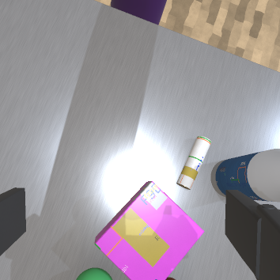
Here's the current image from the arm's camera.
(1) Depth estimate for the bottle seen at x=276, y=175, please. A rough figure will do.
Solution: Approx. 218 mm
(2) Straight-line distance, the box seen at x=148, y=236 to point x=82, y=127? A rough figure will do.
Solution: Approx. 148 mm
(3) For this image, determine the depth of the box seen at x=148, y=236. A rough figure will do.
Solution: Approx. 273 mm
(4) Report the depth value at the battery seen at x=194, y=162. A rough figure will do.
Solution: Approx. 317 mm
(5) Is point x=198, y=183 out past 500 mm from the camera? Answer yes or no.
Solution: No
